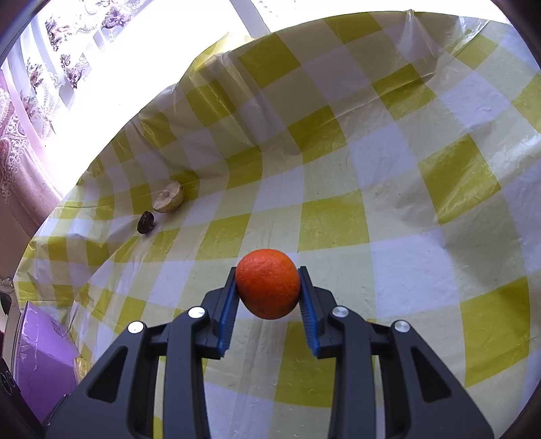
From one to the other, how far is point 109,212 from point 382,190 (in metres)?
0.487

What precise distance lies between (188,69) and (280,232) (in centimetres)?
24.4

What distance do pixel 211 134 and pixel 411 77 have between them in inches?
10.36

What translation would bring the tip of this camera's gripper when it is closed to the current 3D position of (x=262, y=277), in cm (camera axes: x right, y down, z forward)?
(-0.5, -1.1, -3.4)

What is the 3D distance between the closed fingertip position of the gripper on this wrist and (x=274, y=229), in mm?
70

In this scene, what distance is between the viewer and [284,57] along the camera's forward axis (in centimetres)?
18.4

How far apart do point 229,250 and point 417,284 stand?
0.537 ft

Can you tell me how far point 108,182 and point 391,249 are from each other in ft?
1.649

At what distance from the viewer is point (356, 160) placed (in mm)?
185

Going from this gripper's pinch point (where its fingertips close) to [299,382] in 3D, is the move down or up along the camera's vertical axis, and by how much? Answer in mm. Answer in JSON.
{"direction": "down", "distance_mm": 58}

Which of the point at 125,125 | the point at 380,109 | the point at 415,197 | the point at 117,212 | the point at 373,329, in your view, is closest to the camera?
the point at 373,329

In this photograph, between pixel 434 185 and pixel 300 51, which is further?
pixel 300 51

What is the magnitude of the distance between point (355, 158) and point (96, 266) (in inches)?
19.43

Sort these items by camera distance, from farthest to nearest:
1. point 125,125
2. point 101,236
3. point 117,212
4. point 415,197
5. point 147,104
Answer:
1. point 117,212
2. point 101,236
3. point 125,125
4. point 147,104
5. point 415,197

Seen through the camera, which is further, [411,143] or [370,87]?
[370,87]

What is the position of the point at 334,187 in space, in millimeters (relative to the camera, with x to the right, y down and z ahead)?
(61, -33, 189)

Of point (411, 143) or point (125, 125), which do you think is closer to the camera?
point (411, 143)

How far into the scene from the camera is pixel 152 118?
0.253 meters

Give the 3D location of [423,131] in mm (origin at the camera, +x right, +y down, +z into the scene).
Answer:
(133, -79, 132)

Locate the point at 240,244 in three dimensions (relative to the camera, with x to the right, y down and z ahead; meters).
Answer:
(-0.028, 0.021, 0.197)

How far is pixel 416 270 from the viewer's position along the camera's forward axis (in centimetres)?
10.9

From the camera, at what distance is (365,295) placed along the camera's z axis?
11.6cm

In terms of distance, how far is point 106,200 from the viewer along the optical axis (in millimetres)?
361

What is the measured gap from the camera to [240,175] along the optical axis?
0.286m

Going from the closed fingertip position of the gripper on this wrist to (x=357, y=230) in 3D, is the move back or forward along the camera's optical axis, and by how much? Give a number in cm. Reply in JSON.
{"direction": "forward", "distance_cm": 2.2}

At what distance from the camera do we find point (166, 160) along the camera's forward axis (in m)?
0.302

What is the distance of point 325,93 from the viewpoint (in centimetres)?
19.6
